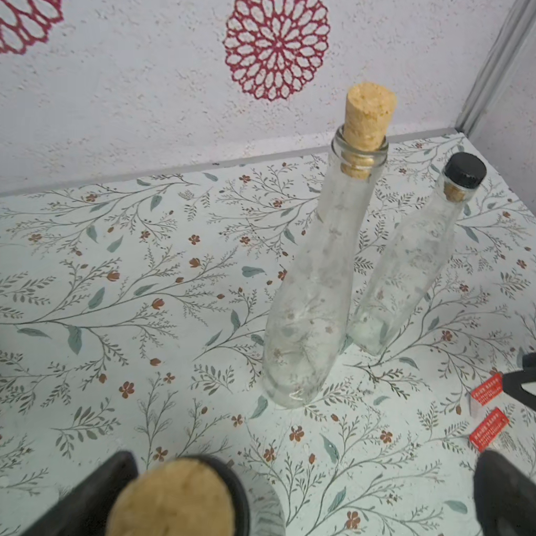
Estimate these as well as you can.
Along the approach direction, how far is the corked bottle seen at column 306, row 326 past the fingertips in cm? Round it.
16
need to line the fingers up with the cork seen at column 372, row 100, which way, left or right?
right
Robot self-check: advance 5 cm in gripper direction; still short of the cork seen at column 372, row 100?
yep
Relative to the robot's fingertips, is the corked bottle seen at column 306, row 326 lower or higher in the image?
higher
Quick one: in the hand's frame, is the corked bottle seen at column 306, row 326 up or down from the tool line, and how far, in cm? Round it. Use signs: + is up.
-7
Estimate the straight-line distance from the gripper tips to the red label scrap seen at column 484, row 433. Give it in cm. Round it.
41
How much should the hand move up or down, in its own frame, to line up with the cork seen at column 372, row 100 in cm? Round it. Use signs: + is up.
8
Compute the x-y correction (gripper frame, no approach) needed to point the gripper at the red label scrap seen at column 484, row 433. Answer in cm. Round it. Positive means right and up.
21, -26
